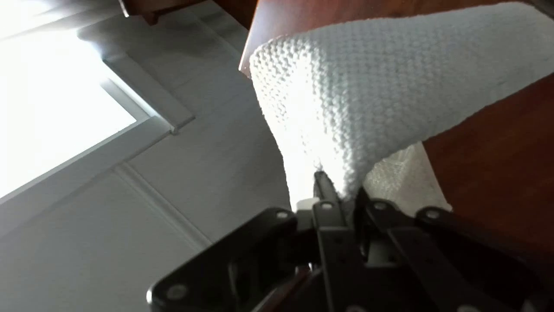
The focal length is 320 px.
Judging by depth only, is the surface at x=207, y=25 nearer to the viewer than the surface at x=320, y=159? No
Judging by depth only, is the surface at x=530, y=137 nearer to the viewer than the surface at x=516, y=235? Yes
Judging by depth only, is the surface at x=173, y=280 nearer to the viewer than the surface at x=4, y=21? Yes
